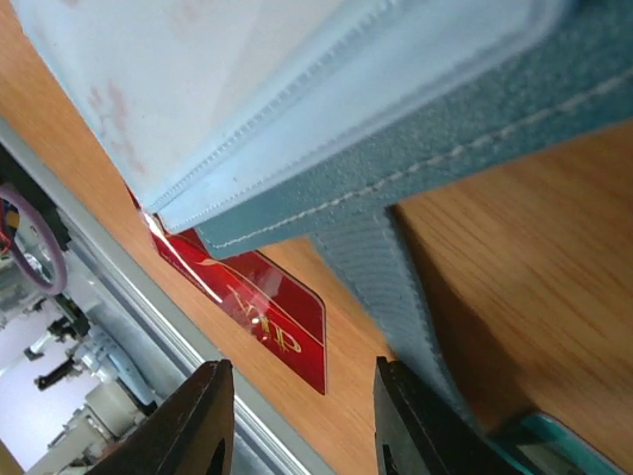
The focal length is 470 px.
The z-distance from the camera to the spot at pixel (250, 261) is 11.4 cm.
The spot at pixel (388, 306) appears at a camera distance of 7.9 cm.
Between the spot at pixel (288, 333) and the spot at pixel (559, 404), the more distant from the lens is the spot at pixel (288, 333).
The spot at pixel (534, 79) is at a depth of 3.8 cm.
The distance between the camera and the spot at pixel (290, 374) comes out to 15.2 cm.
